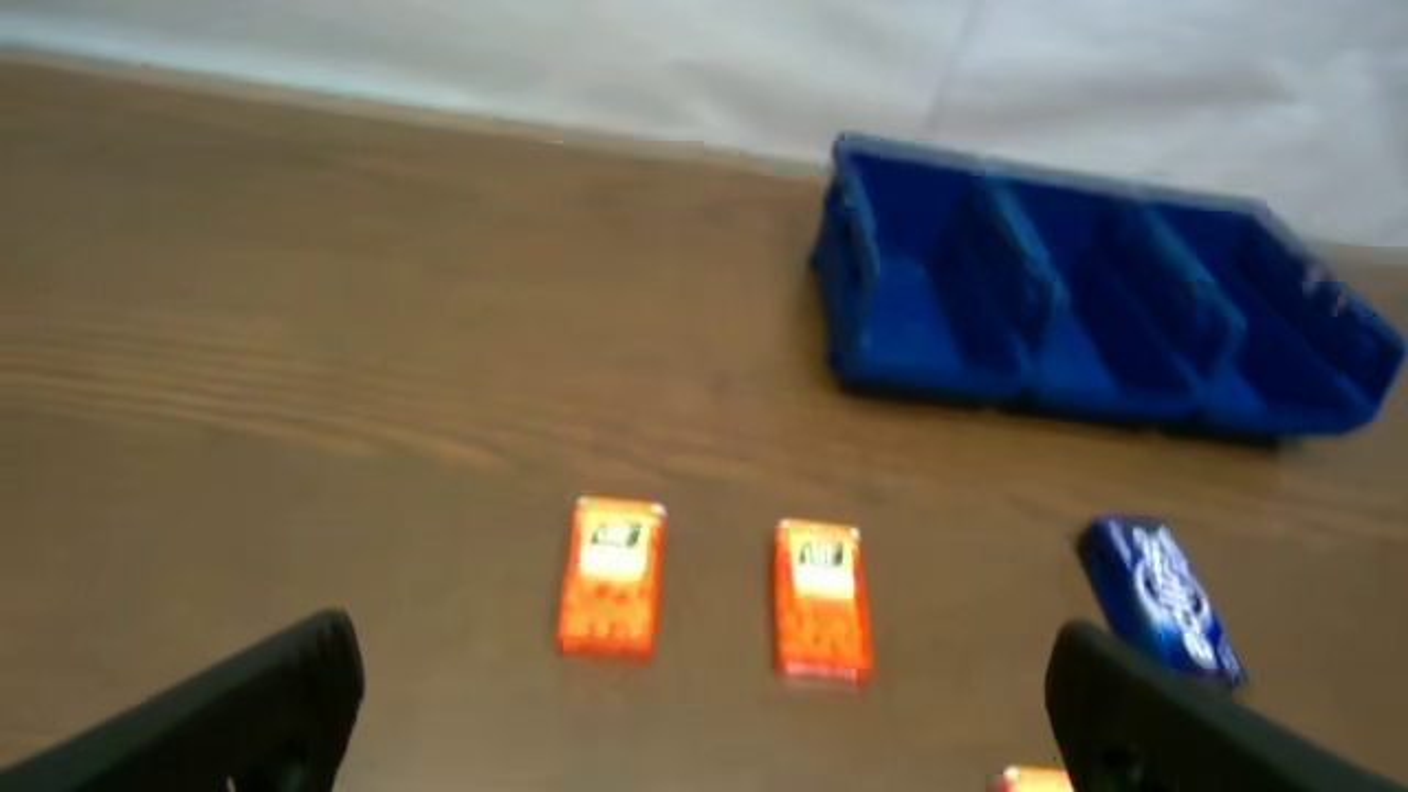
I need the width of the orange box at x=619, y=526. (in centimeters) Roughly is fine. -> 4 cm
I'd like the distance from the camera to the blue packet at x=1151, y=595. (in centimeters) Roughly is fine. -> 31 cm
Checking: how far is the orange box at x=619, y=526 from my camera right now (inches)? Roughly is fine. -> 12 in
